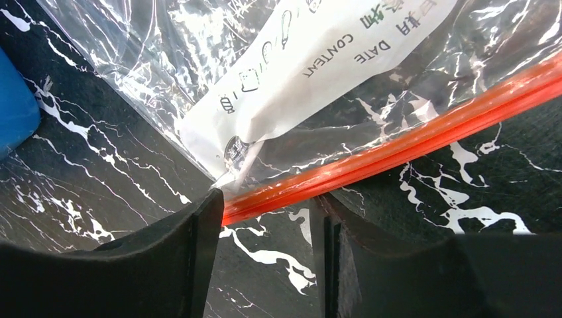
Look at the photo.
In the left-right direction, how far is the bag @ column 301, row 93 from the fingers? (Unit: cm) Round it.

2 cm to the right.

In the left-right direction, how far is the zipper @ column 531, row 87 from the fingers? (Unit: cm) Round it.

10 cm to the right.

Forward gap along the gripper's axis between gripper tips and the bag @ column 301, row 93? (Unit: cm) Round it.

About 2 cm.

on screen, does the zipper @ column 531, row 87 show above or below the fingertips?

Above.

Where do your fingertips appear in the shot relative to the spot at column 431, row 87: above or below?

Below.

